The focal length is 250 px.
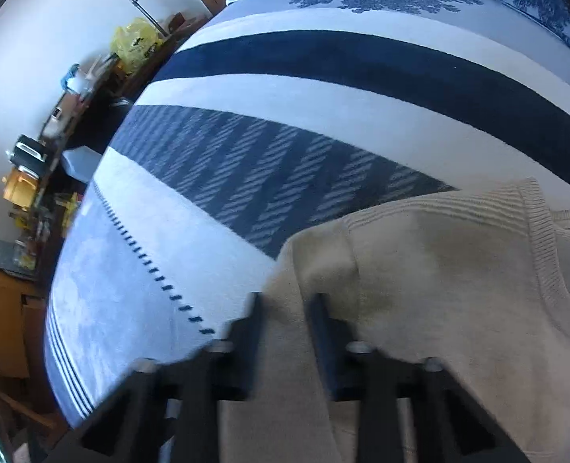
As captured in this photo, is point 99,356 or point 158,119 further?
point 158,119

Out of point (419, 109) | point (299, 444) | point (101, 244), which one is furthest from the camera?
point (101, 244)

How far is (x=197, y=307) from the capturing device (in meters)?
0.165

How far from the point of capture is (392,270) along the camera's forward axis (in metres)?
0.110

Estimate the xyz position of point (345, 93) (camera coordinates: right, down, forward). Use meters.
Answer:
(0.050, -0.117, 0.178)

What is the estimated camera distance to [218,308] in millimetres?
159

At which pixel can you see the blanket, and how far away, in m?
[290,102], 0.196 m

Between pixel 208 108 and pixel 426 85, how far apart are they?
0.224 m

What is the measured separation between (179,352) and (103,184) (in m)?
0.300

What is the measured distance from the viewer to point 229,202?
0.603 ft

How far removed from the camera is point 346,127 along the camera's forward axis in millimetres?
167

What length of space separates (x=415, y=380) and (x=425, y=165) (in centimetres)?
12.9

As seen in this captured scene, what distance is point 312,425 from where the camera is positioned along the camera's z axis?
0.316 feet

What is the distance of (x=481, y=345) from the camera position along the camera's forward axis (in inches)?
3.27

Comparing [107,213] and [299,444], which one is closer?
[299,444]

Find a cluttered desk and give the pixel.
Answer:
(40, 153)

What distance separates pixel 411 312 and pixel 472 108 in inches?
6.49

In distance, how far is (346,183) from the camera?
0.154 metres

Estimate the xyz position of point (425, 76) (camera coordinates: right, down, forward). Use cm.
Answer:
(12.0, -13.5, 15.4)
